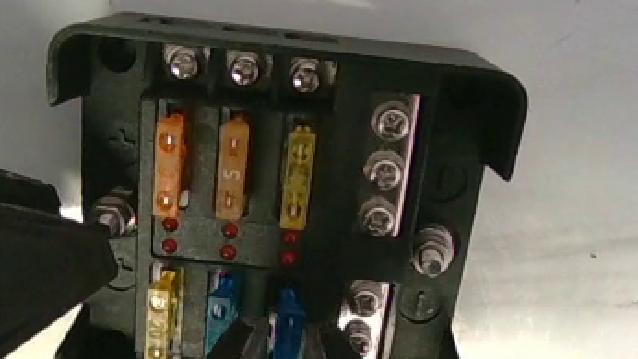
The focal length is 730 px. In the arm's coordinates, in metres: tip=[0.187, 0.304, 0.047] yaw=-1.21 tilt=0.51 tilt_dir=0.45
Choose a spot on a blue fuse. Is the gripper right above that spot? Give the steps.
Blue fuse: at (290, 317)
Spot straight below the gripper: (274, 318)
Offset right in the image ≈ 0.004 m
Offset up in the image ≈ 0.001 m
Image right, in the arm's axes = (cos(yaw), sin(yaw)) = (cos(-1.21), sin(-1.21)) = (0.353, -0.936)
Image up, in the arm's axes = (-sin(yaw), cos(yaw)) = (0.936, 0.353)
Move = offset right · image right + offset up · image up = 0.004 · (0.353, -0.936) + 0.001 · (0.936, 0.353) = (0.002, -0.003) m
New position = tip + move = (0.187, 0.304) + (0.002, -0.003) = (0.189, 0.301) m
Distance to move = √(0.002² + (-0.003)²) = 0.004 m
Lined up (within 0.02 m)? 0.004 < 0.02, so yes
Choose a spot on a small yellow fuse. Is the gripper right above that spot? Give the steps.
Small yellow fuse: at (299, 146)
Spot straight below the gripper: (274, 318)
Offset right in the image ≈ 0.006 m
Offset up in the image ≈ 0.038 m
Image right, in the arm's axes = (cos(yaw), sin(yaw)) = (cos(-1.21), sin(-1.21)) = (0.353, -0.936)
Image up, in the arm's axes = (-sin(yaw), cos(yaw)) = (0.936, 0.353)
Move = offset right · image right + offset up · image up = 0.006 · (0.353, -0.936) + 0.038 · (0.936, 0.353) = (0.038, 0.008) m
New position = tip + move = (0.187, 0.304) + (0.038, 0.008) = (0.225, 0.312) m
Distance to move = √(0.038² + 0.008²) = 0.039 m
Lined up (within 0.02 m)? 0.039 ≥ 0.02, so no
